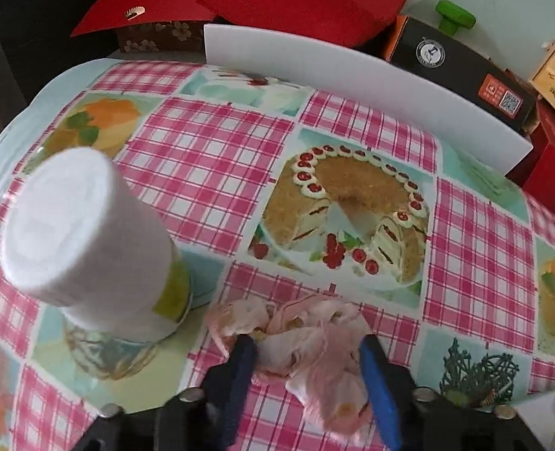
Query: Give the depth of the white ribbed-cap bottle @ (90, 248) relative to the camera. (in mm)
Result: 62mm
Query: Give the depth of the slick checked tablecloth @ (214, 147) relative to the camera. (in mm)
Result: 206mm
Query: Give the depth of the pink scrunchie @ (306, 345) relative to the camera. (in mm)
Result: 113mm
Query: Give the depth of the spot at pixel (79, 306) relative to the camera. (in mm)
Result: 70mm
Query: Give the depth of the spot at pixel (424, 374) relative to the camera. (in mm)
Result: 137mm
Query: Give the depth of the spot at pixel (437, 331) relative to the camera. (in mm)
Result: 150mm
